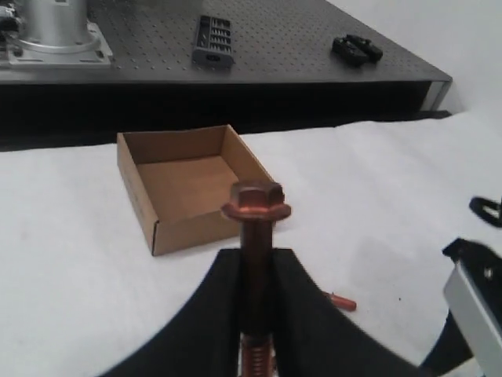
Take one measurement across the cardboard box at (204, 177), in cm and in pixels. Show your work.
True span ~ 15.3 cm
Edges: (129, 196), (259, 164)
Span in the image = sqrt((259 - 129)**2 + (196 - 164)**2) = 134 px
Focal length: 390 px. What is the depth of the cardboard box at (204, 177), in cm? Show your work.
Depth = focal length * true span / span in the image = 390 * 15.3 / 134 = 44.5 cm
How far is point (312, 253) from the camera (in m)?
0.44
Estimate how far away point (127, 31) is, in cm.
65.0
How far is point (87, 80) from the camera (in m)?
0.51
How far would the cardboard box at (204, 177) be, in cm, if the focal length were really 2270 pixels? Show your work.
Depth = focal length * true span / span in the image = 2270 * 15.3 / 134 = 259.2 cm
